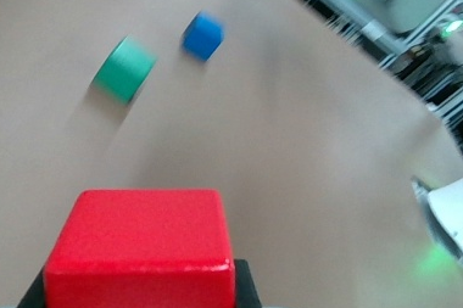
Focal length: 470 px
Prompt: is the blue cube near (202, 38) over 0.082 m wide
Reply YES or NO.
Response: NO

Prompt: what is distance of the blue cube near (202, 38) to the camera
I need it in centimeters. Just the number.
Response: 75

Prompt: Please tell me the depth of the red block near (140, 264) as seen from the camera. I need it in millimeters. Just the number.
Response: 118

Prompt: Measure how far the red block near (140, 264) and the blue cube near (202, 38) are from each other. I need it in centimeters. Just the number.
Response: 65

